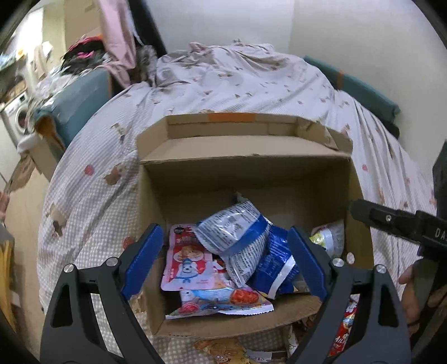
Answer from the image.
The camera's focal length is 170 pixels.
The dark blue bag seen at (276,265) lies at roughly 171 millimeters from the camera.
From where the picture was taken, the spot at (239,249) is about 194 millimeters away.
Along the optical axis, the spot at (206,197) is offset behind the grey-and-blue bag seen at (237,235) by 66 millimeters.
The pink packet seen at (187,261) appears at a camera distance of 184 millimeters.
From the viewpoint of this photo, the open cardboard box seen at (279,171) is 220 millimeters away.
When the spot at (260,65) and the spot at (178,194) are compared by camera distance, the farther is the spot at (260,65).
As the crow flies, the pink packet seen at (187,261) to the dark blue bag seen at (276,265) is 103 millimeters.
